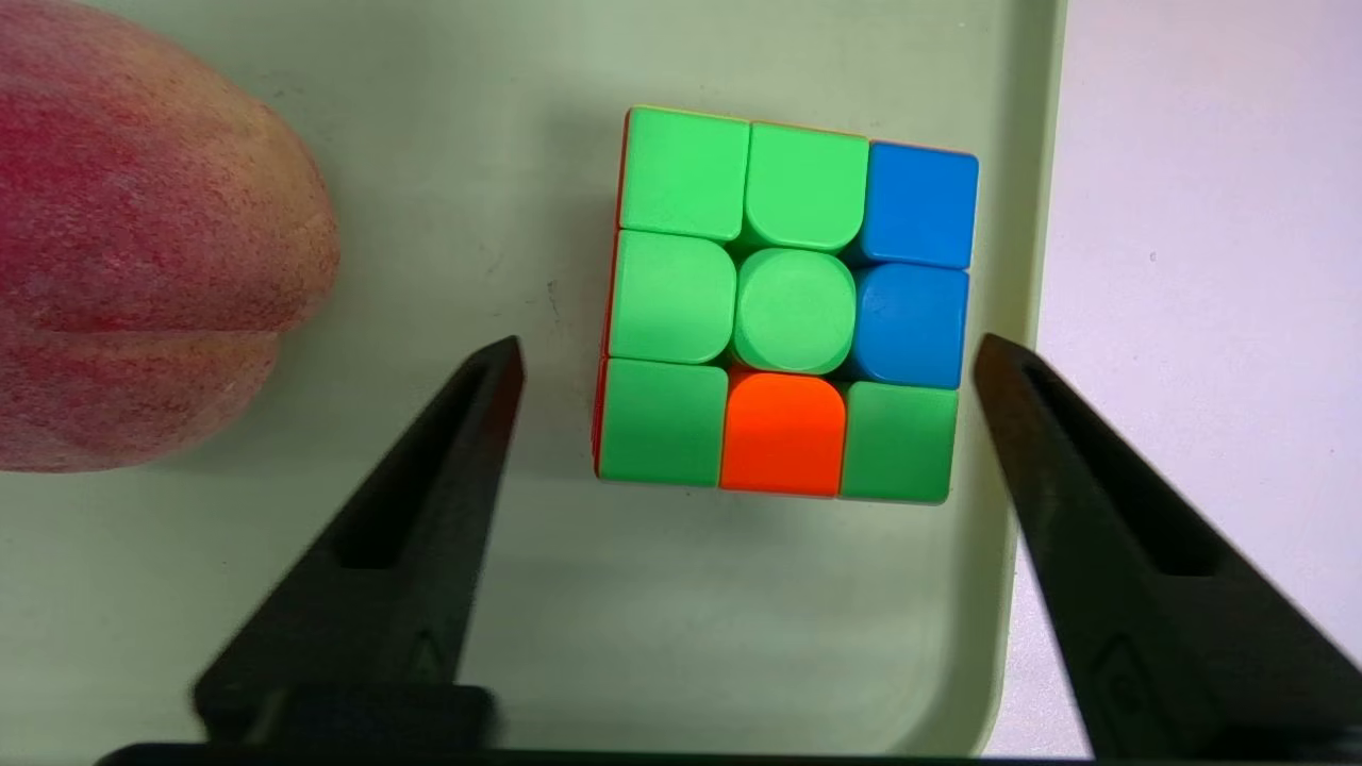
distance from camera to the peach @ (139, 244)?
~0.086 m.
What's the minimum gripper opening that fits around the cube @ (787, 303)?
~0.018 m.
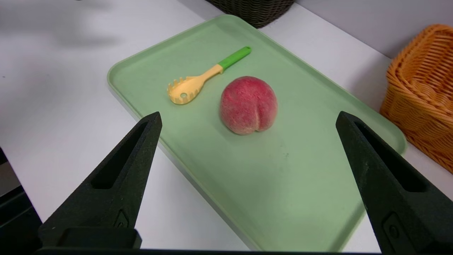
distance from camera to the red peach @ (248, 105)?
~0.260 m.
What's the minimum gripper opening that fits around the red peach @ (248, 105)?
~0.070 m.
